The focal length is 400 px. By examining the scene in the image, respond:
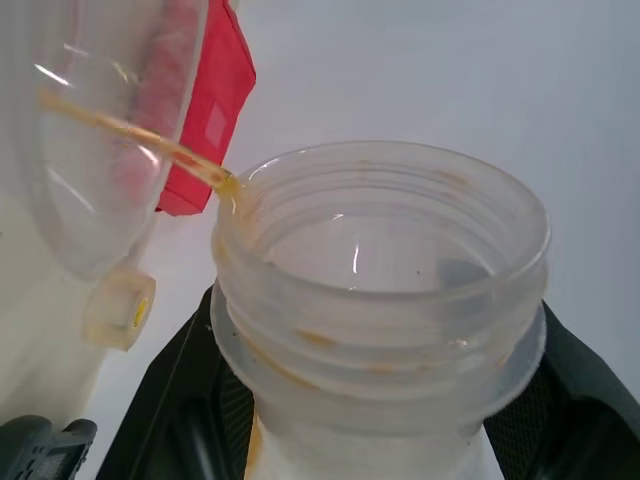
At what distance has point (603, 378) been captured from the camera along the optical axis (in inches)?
2.44

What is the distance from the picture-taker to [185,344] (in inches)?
2.61

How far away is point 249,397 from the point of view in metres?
0.069

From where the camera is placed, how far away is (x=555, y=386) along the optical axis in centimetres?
6.3

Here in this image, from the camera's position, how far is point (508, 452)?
71 millimetres

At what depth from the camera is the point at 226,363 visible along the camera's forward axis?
6.5 centimetres

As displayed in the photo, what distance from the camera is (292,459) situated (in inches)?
3.08

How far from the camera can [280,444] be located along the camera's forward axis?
0.075 meters
